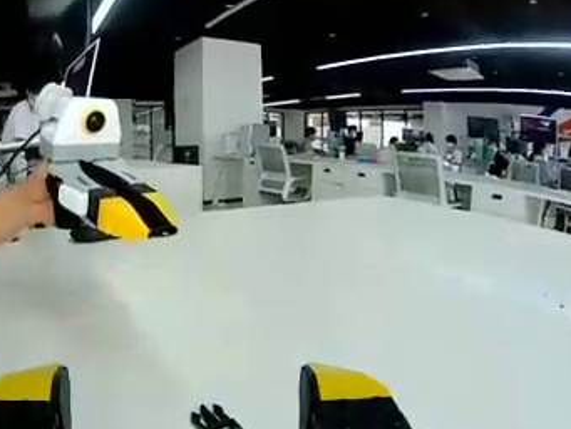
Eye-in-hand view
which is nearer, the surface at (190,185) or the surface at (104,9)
The surface at (190,185)
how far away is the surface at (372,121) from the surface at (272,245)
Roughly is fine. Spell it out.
Five hundred forty-four centimetres
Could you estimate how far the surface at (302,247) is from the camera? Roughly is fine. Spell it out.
Fifty-six centimetres
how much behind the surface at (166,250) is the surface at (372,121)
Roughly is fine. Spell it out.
Five hundred six centimetres
